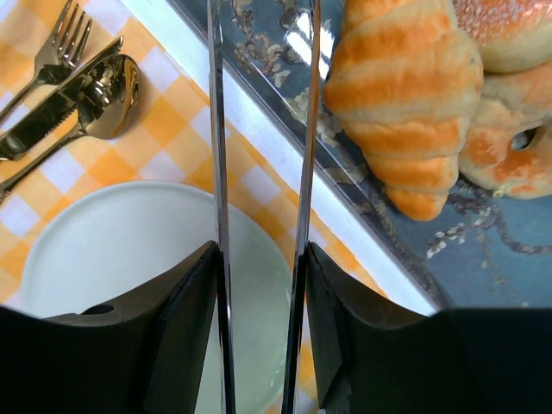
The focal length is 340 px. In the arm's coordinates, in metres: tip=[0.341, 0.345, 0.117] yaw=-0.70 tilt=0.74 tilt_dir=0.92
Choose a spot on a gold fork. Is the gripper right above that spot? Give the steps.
Gold fork: at (56, 59)
Going straight down, the gripper lands at: (273, 217)
Error right in the picture ≈ -0.147 m
Error up in the picture ≈ 0.106 m
Picture right, in the arm's axes = (cos(yaw), sin(yaw)) = (cos(-0.70), sin(-0.70)) = (0.765, -0.644)
Picture up, in the arm's axes = (-sin(yaw), cos(yaw)) = (0.644, 0.765)
Move = error right × picture right + error up × picture up = -0.147 × (0.765, -0.644) + 0.106 × (0.644, 0.765) = (-0.044, 0.176) m
Target = tip + move = (0.341, 0.345) + (-0.044, 0.176) = (0.297, 0.521) m
Distance to move = √((-0.044)² + 0.176²) = 0.181 m
Lined up (within 0.02 m)? 0.181 ≥ 0.02, so no
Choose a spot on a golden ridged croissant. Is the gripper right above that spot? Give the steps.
Golden ridged croissant: at (403, 86)
Going straight down, the gripper lands at: (273, 217)
Error right in the picture ≈ 0.065 m
Error up in the picture ≈ 0.074 m
Picture right, in the arm's axes = (cos(yaw), sin(yaw)) = (cos(-0.70), sin(-0.70)) = (0.765, -0.644)
Picture up, in the arm's axes = (-sin(yaw), cos(yaw)) = (0.644, 0.765)
Move = error right × picture right + error up × picture up = 0.065 × (0.765, -0.644) + 0.074 × (0.644, 0.765) = (0.097, 0.015) m
Target = tip + move = (0.341, 0.345) + (0.097, 0.015) = (0.438, 0.360) m
Distance to move = √(0.097² + 0.015²) = 0.098 m
Lined up (within 0.02 m)? 0.098 ≥ 0.02, so no
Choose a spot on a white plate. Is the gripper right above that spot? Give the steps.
White plate: at (125, 233)
Going straight down, the gripper lands at: (273, 217)
Error right in the picture ≈ -0.107 m
Error up in the picture ≈ -0.013 m
Picture right, in the arm's axes = (cos(yaw), sin(yaw)) = (cos(-0.70), sin(-0.70)) = (0.765, -0.644)
Picture up, in the arm's axes = (-sin(yaw), cos(yaw)) = (0.644, 0.765)
Move = error right × picture right + error up × picture up = -0.107 × (0.765, -0.644) + (-0.013) × (0.644, 0.765) = (-0.090, 0.059) m
Target = tip + move = (0.341, 0.345) + (-0.090, 0.059) = (0.251, 0.404) m
Distance to move = √((-0.090)² + 0.059²) = 0.108 m
Lined up (within 0.02 m)? 0.108 ≥ 0.02, so no
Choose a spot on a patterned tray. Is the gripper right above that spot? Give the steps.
Patterned tray: at (484, 254)
Going straight down, the gripper lands at: (273, 217)
Error right in the picture ≈ 0.154 m
Error up in the picture ≈ -0.027 m
Picture right, in the arm's axes = (cos(yaw), sin(yaw)) = (cos(-0.70), sin(-0.70)) = (0.765, -0.644)
Picture up, in the arm's axes = (-sin(yaw), cos(yaw)) = (0.644, 0.765)
Move = error right × picture right + error up × picture up = 0.154 × (0.765, -0.644) + (-0.027) × (0.644, 0.765) = (0.100, -0.120) m
Target = tip + move = (0.341, 0.345) + (0.100, -0.120) = (0.441, 0.225) m
Distance to move = √(0.100² + (-0.120)²) = 0.156 m
Lined up (within 0.02 m)? 0.156 ≥ 0.02, so no
